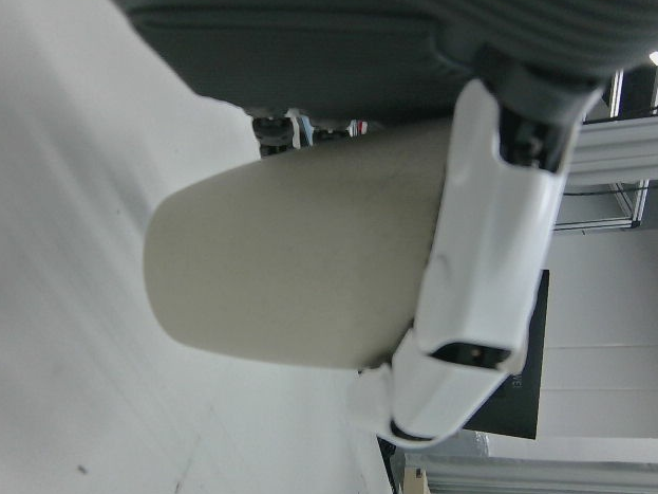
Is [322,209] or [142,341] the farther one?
[142,341]

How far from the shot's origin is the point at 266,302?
0.393 feet

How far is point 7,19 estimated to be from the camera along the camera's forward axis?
218mm

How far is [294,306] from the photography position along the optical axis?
0.381 ft

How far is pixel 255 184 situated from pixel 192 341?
51mm

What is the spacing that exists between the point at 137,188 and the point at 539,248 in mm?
271

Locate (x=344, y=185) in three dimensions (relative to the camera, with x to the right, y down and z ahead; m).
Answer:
(0.004, -0.014, 0.112)

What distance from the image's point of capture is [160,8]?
79 mm

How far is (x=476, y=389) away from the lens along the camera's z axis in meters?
0.09

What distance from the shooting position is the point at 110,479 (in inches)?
10.38

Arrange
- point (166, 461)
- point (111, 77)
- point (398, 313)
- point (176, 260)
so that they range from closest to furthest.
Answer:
point (398, 313), point (176, 260), point (111, 77), point (166, 461)

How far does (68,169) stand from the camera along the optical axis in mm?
248

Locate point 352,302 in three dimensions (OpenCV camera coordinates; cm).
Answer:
(0.5, 1.2, 11.0)

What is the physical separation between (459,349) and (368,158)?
0.05m

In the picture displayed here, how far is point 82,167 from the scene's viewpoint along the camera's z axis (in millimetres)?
258

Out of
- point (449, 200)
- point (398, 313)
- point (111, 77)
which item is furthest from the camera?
point (111, 77)

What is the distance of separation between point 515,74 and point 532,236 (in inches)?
0.99

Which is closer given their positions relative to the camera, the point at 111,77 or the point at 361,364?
the point at 361,364

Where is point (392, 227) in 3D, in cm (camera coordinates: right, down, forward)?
(1.4, -0.4, 10.4)

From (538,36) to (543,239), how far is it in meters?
0.03

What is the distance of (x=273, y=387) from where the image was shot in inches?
19.13

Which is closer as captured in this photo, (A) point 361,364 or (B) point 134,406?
(A) point 361,364

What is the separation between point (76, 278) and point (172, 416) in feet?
0.40
